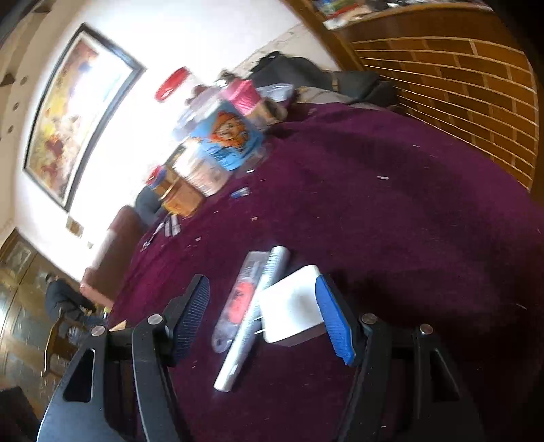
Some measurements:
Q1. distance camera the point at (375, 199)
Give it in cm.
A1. I'd estimate 16.2 cm.

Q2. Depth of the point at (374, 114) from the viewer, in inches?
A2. Somewhere near 7.8 in.

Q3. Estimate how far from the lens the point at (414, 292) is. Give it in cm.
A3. Maybe 10.0 cm.

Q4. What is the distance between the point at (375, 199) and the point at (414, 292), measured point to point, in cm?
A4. I'd say 8.9 cm.

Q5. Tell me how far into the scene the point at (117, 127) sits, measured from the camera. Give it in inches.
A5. Roughly 53.5 in from the viewpoint.

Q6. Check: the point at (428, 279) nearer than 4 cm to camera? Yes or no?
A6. No

